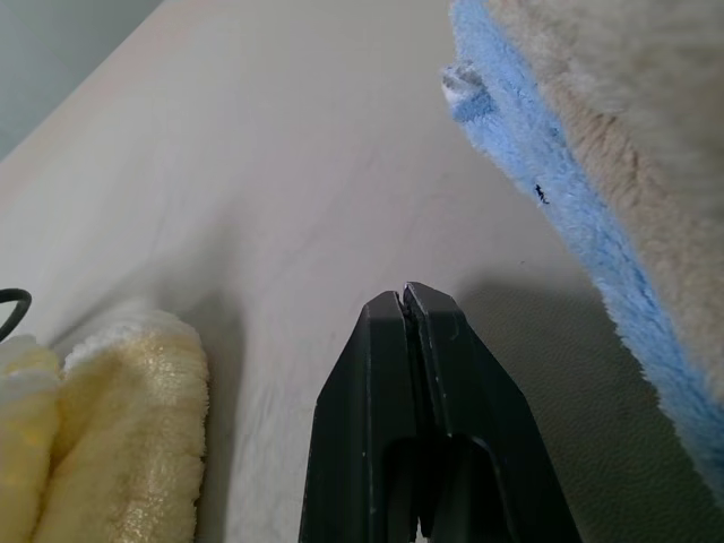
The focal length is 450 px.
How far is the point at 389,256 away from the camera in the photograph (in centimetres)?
13.7

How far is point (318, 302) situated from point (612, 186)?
9.8cm

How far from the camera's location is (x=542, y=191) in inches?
3.60

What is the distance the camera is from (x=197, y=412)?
0.140 meters

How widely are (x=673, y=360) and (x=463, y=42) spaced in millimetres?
85

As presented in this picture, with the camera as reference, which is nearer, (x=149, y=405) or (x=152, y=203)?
(x=149, y=405)

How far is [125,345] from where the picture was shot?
5.82 inches

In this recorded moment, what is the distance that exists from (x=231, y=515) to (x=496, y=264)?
10.0 centimetres

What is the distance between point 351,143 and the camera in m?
0.175

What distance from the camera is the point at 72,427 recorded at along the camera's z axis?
13.5 centimetres

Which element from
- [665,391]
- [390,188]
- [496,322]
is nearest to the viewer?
[665,391]

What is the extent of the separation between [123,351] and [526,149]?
0.136 m

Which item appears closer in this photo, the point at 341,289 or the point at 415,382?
the point at 415,382

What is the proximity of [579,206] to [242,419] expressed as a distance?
11.4 cm

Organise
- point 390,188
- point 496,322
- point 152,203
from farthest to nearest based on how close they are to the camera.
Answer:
point 152,203
point 390,188
point 496,322

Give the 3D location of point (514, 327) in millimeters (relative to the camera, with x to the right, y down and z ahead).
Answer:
(37, 13, 105)

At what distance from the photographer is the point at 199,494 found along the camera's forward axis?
136 mm

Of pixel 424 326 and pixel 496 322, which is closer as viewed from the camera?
pixel 424 326

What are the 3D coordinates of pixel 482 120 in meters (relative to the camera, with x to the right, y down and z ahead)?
(0.031, -0.038, 0.112)

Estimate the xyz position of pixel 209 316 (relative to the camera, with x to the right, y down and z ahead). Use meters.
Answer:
(-0.059, 0.018, 0.179)

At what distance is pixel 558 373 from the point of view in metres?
0.094

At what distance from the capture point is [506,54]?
83mm

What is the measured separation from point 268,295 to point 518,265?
8.9 centimetres
